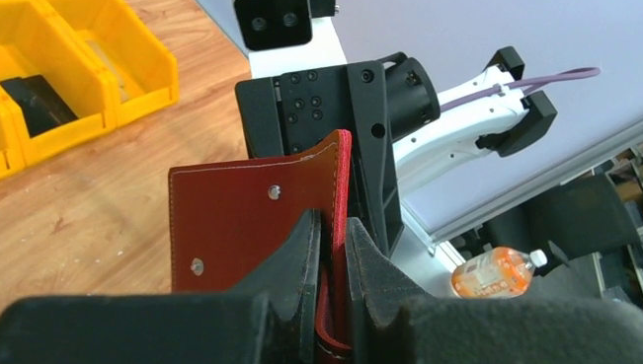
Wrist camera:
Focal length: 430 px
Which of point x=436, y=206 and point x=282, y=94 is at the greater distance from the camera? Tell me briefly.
Point x=436, y=206 is the more distant one.
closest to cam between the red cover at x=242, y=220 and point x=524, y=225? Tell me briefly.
The red cover at x=242, y=220.
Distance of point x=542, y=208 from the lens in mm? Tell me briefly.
I'd estimate 2544 millimetres.
